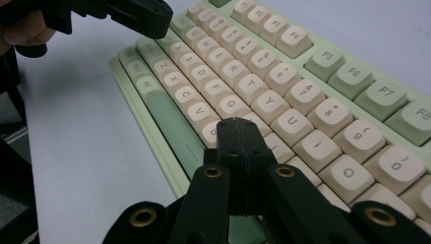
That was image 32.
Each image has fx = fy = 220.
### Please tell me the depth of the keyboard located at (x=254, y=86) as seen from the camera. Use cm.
The depth is 14.4cm.

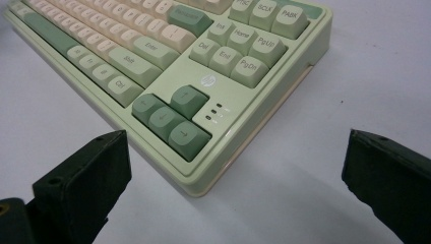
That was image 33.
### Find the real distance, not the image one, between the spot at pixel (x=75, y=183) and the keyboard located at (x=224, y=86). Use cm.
Somewhere around 9.7cm.

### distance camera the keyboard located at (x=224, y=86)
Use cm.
That's 13.7cm.

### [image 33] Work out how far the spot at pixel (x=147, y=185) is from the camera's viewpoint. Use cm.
The camera is 13.9cm from the spot at pixel (x=147, y=185).

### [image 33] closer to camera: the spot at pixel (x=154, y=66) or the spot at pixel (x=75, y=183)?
Pretty sure it's the spot at pixel (x=75, y=183).

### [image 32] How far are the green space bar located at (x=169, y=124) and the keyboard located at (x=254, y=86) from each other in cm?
They're about 6.1cm apart.

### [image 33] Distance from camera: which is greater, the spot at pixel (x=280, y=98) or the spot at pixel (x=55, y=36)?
The spot at pixel (x=55, y=36).

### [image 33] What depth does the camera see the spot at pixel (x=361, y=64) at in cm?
I'd say 15.8cm.

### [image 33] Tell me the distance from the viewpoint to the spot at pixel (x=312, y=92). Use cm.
15.3cm from the camera.

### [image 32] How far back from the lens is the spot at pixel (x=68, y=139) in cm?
19.1cm from the camera.

